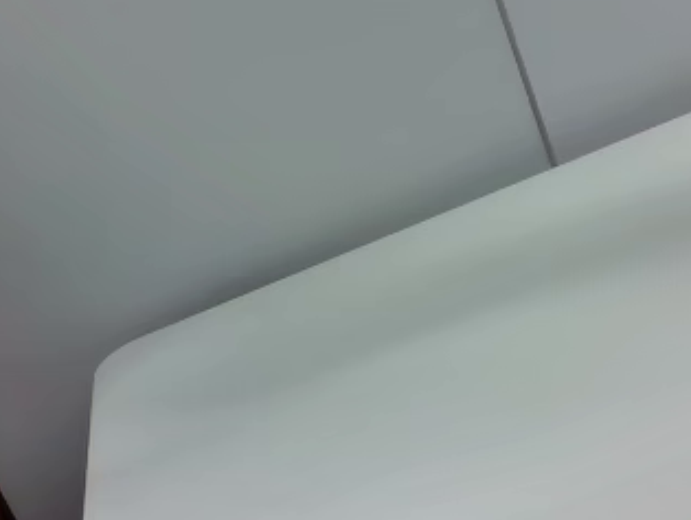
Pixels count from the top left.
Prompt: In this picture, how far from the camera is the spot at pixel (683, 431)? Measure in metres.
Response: 0.517

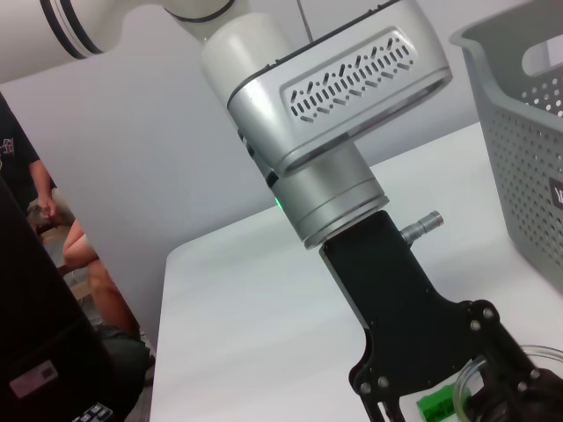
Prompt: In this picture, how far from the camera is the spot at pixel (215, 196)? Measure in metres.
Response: 0.755

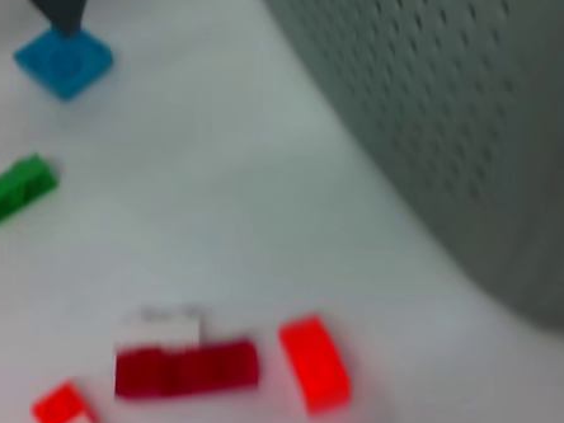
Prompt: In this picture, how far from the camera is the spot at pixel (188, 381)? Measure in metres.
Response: 0.271

